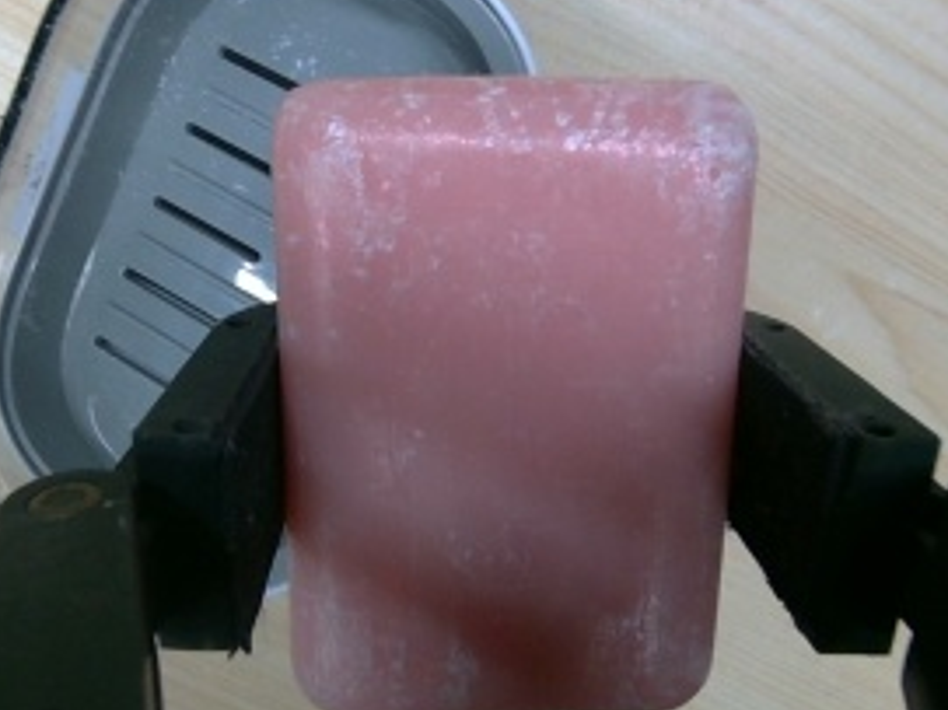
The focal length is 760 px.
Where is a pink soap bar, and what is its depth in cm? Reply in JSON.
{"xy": [512, 215], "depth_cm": 7.3}
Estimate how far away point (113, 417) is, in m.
0.158
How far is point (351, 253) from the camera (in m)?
0.074
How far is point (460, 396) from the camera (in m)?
0.077
